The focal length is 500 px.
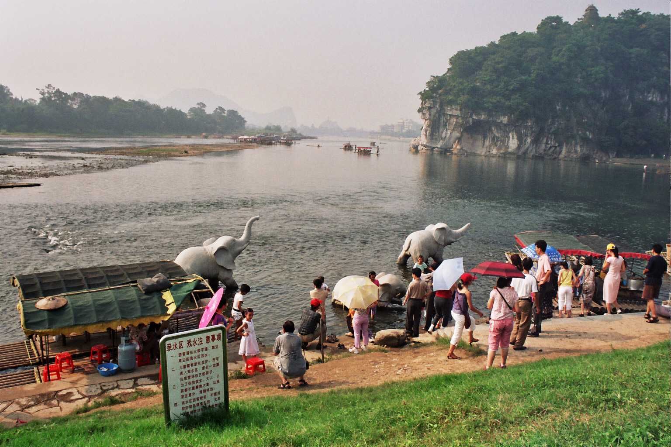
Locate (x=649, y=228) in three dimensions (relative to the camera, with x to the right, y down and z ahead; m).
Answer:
(21.49, 0.37, 34.06)

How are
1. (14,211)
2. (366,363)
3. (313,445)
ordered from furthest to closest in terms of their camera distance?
(14,211), (366,363), (313,445)

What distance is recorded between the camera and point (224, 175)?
194 ft

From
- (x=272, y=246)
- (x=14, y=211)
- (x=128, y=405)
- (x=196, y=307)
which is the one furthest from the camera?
(x=14, y=211)

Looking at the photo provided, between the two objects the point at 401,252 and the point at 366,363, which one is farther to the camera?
the point at 401,252

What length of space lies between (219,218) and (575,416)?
29.1 m

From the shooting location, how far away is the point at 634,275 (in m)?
18.4

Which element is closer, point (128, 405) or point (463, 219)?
point (128, 405)

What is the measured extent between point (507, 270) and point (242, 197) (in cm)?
3456

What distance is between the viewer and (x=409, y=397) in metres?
8.47

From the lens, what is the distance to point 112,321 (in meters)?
11.4

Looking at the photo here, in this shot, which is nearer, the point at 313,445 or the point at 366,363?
the point at 313,445

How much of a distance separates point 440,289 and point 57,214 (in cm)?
2813

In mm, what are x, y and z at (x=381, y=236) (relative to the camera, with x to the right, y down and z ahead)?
(2697, 780, 29156)

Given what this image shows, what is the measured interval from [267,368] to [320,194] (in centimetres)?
3632

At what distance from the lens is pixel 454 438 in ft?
21.1

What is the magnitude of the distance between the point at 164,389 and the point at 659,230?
35.9 m

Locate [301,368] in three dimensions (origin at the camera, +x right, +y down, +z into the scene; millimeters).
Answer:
(-678, 2873, 9852)

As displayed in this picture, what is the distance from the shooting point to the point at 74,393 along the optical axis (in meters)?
10.1

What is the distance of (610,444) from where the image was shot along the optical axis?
5398 mm

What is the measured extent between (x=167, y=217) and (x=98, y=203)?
24.0 ft

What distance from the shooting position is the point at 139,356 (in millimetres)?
11875

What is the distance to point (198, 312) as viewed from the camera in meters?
13.2
